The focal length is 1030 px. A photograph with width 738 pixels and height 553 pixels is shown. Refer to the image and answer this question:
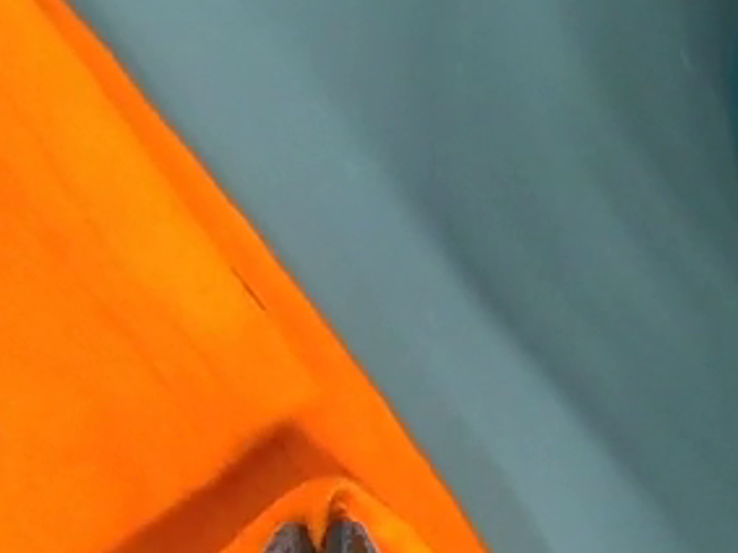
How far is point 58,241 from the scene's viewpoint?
165 millimetres

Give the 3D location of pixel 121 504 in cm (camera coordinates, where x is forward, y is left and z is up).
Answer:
(17.1, 4.3, -3.9)

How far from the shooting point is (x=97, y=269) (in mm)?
166

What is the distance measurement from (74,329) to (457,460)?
70mm

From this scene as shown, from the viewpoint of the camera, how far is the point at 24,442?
168mm

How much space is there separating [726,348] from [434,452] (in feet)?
0.183

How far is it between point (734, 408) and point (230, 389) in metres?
0.091

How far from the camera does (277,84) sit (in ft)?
0.558

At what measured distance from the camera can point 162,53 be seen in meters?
0.167

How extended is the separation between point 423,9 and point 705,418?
0.288 feet

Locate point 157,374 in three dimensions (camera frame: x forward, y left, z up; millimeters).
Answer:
(169, 35, -16)

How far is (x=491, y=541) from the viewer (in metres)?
0.184

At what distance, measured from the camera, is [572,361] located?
18.2cm

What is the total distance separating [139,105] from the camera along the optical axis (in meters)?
0.166

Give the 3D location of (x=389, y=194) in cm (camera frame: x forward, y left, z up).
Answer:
(17.4, -0.3, 1.3)

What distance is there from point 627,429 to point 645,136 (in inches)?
2.02

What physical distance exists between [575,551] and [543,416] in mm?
27

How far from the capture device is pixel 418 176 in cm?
17.4
